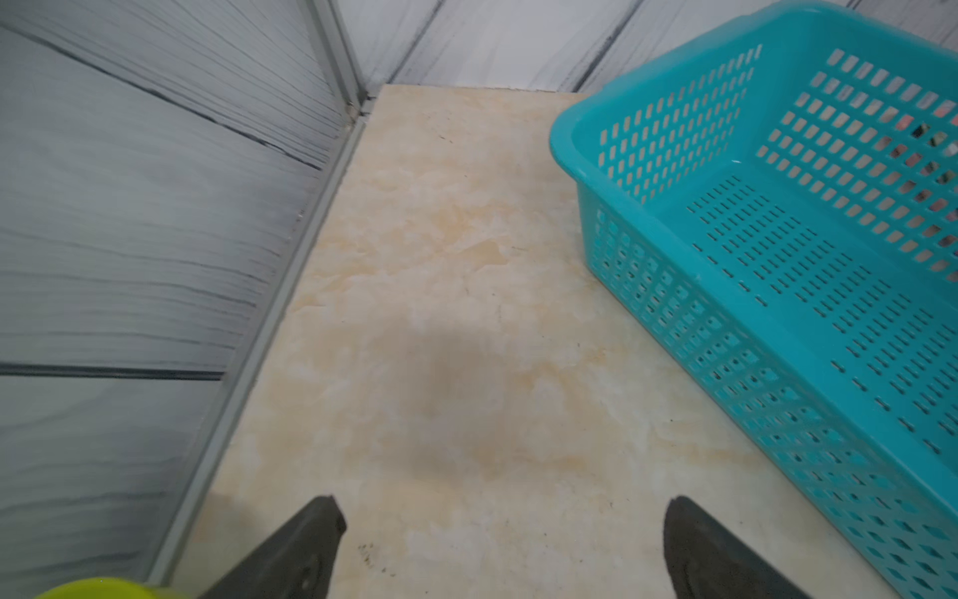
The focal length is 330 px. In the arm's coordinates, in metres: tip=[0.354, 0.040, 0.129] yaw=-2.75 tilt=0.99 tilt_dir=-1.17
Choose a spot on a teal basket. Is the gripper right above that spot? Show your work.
Teal basket: pixel (760, 160)
Spot straight below the gripper: (494, 516)
Offset right in the picture ≈ 0.241 m
Offset up in the picture ≈ 0.260 m
Picture right, in the arm's axes = (cos(yaw), sin(yaw)) = (cos(-2.75), sin(-2.75)) = (-0.924, -0.382)
Picture up, in the arm's axes = (-sin(yaw), cos(yaw)) = (0.382, -0.924)
Move = offset right × picture right + offset up × picture up = 0.241 × (-0.924, -0.382) + 0.260 × (0.382, -0.924) = (-0.123, -0.332) m
New position = tip + move = (0.354, 0.040) + (-0.123, -0.332) = (0.231, -0.292) m
Distance to move = √((-0.123)² + (-0.332)²) = 0.354 m
Lined up (within 0.02 m)? 0.354 ≥ 0.02, so no
